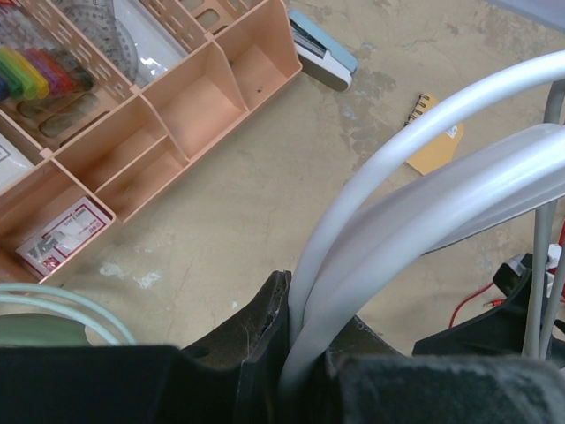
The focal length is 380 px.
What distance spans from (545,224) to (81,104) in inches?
15.59

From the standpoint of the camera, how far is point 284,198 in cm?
43.4

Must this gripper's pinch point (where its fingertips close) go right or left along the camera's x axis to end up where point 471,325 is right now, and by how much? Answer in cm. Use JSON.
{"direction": "right", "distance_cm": 14.0}

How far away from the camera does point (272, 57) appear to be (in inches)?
17.29

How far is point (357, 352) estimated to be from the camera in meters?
0.07

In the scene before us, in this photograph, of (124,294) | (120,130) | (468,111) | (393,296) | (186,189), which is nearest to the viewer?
(468,111)

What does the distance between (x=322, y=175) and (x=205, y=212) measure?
0.467 feet

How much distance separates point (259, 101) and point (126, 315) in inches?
10.28

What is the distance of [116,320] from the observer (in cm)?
29.4

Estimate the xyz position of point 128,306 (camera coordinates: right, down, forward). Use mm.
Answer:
(-145, 89, 375)

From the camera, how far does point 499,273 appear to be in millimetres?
375

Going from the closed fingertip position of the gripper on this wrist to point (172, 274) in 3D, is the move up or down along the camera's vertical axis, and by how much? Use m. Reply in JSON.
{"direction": "down", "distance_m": 0.036}

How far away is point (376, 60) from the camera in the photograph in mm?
494

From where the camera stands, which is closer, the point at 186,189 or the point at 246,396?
the point at 246,396

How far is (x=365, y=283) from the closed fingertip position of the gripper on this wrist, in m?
0.07

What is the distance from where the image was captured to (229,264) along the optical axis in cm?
40.7

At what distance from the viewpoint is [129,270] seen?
0.38 metres

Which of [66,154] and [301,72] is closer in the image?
[66,154]

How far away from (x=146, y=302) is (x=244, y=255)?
105 mm

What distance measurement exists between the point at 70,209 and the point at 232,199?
0.484 ft

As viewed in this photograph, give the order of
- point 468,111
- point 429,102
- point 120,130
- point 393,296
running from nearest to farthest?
point 468,111, point 120,130, point 393,296, point 429,102

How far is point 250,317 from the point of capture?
3.85 inches

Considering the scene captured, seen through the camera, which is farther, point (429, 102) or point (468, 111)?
point (429, 102)

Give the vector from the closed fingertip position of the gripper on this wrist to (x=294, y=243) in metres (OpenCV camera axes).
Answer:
(0.006, 0.009, 0.283)

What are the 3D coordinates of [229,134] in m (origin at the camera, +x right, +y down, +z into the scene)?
(-0.052, -0.077, 0.387)

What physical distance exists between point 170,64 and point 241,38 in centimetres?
7.6

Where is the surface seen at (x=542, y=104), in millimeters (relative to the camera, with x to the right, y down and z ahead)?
(430, -178, 582)
